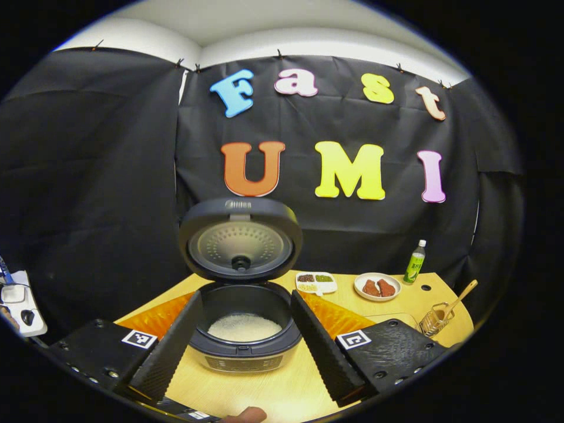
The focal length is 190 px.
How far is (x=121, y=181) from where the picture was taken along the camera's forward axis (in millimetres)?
582

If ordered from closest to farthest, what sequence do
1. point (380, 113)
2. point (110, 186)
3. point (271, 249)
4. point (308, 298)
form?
1. point (308, 298)
2. point (271, 249)
3. point (110, 186)
4. point (380, 113)

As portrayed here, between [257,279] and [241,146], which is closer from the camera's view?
[257,279]

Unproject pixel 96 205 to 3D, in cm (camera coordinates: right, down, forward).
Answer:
(-74.8, -2.8, 48.2)

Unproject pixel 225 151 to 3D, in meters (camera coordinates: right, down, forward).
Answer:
(-0.274, -0.348, 0.869)

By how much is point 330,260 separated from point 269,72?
1195 millimetres

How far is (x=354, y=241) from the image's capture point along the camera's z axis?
0.82 meters

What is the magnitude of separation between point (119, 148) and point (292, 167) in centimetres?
81.3

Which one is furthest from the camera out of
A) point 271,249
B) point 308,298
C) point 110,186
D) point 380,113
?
point 380,113

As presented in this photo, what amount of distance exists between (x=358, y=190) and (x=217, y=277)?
2.383 feet

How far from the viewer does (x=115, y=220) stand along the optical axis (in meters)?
0.57

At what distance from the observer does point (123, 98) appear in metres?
0.47

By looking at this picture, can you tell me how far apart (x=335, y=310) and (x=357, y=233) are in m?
0.77

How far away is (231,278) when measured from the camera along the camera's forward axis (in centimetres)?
33.6

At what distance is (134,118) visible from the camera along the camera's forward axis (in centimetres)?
57.0

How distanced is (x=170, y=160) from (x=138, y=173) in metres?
0.20

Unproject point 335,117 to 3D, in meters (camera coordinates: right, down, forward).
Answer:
(0.281, -0.516, 0.793)

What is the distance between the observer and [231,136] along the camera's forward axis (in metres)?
0.87

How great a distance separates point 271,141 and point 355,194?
1.576 feet

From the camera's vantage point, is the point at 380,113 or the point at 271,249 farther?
the point at 380,113

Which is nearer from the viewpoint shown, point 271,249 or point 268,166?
point 271,249

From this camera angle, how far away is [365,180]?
2.625 feet

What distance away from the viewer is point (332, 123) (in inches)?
31.37
